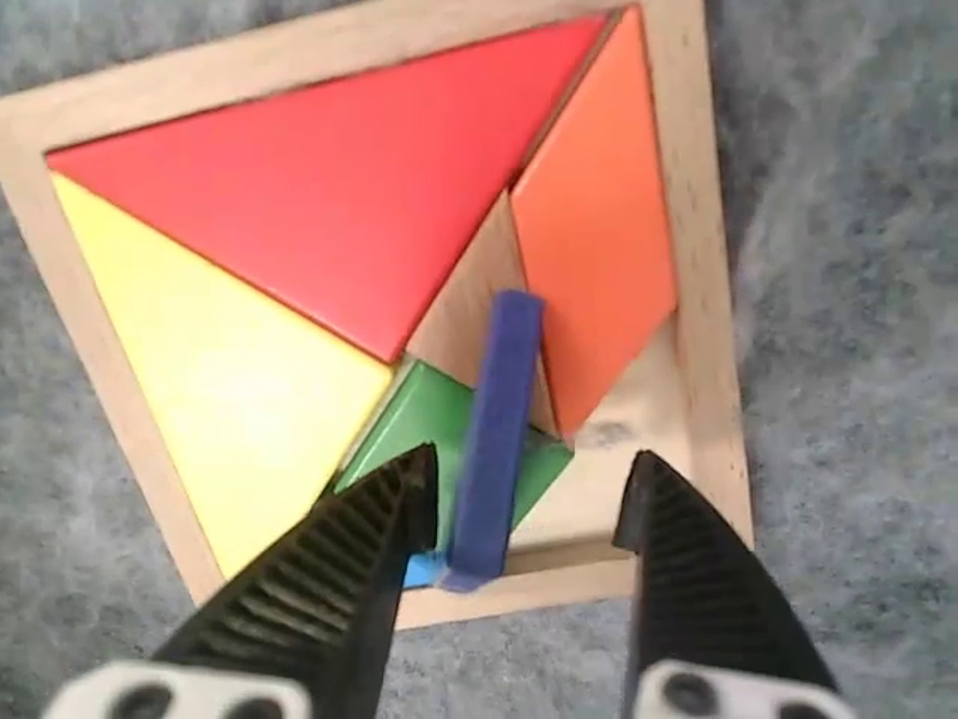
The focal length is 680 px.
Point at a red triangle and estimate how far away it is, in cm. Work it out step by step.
Position in the image: (328, 196)
Edges: (325, 83), (394, 359)
Apparent size = √((394 - 325)² + (359 - 83)²) = 284 px
Physical size ≈ 4.8 cm
Depth = focal length × physical size / apparent size = 680 × 4.8 / 284 = 11.5 cm
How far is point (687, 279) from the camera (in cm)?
11.8
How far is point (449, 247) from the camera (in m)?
0.12
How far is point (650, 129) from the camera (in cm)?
10.9
